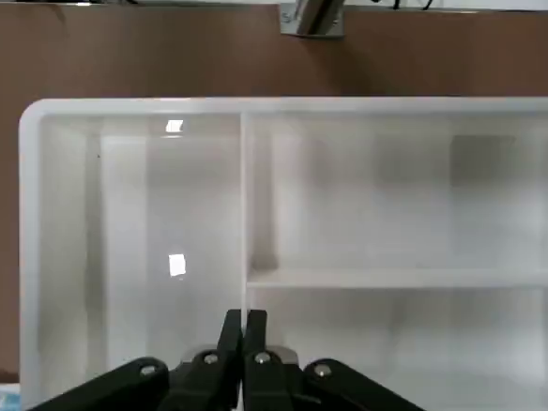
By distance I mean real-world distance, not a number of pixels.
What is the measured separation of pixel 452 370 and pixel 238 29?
0.412 meters

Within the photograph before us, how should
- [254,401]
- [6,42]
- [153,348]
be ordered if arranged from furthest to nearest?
[6,42] > [153,348] > [254,401]

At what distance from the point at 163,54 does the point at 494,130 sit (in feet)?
1.208

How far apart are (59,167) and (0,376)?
1.156 ft

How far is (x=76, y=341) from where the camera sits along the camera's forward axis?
6.20 inches

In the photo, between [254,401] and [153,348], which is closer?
[254,401]

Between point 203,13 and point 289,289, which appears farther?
point 203,13

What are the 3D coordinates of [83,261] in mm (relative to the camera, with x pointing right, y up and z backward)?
(-87, -26, -163)

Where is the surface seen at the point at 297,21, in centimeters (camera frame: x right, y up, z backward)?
(2.8, 21.7, -43.0)

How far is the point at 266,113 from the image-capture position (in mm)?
156

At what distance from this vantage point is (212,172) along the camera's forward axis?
17.3 centimetres

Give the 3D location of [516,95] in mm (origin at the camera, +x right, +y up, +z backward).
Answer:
(321, 146, -486)

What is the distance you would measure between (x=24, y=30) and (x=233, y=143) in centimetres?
38.3

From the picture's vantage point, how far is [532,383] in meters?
0.161

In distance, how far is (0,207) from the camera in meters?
0.382

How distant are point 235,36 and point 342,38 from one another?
0.132 meters

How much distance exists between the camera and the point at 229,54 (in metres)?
0.432

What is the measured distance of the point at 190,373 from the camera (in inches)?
3.93

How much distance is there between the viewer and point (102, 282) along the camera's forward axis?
0.550 feet

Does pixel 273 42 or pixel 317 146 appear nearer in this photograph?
pixel 317 146

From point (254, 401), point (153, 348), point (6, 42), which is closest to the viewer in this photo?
point (254, 401)

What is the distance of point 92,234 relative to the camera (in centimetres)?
16.7
